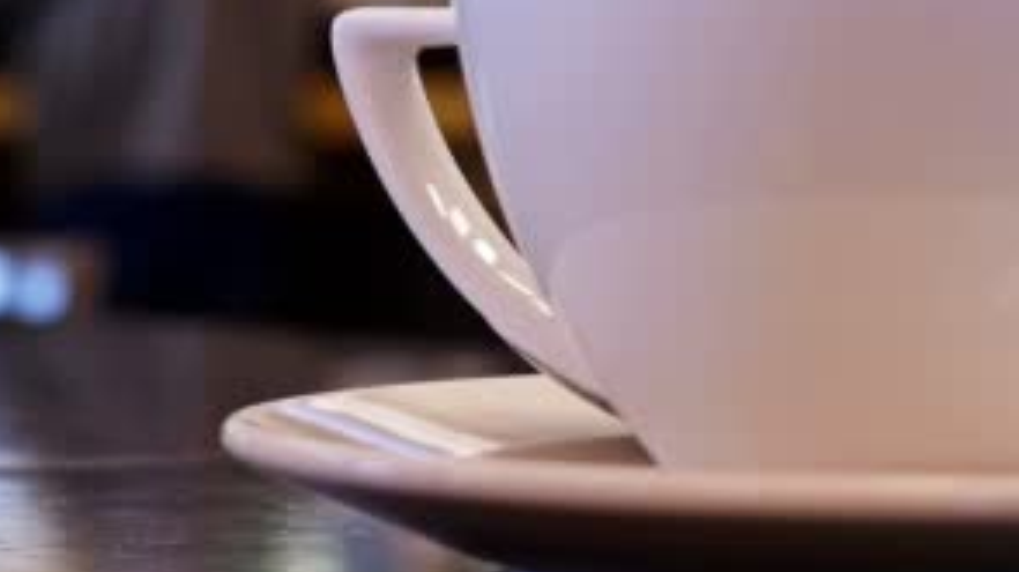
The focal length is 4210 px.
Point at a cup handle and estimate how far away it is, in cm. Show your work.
Pixel: (445, 185)
Edge pixels: (351, 12), (604, 407)
Size in the image = √((604 - 351)² + (407 - 12)²) = 469 px
Real size ≈ 5.5 cm
Depth = focal length × real size / size in the image = 4210 × 5.5 / 469 = 49.4 cm
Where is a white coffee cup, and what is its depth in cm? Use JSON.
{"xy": [840, 157], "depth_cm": 46.6}
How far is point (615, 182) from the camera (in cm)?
47.2
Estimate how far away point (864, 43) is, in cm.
46.4
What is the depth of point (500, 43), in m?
0.48
